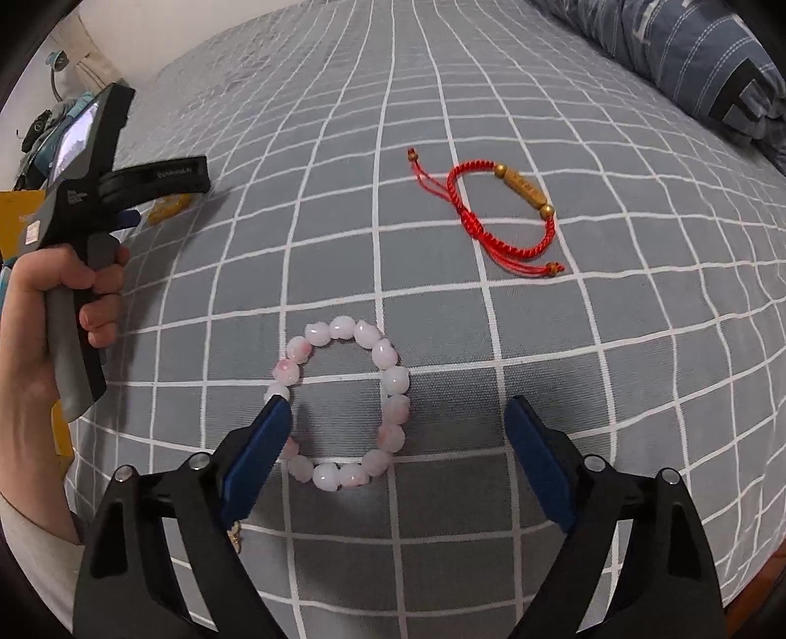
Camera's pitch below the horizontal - 67°
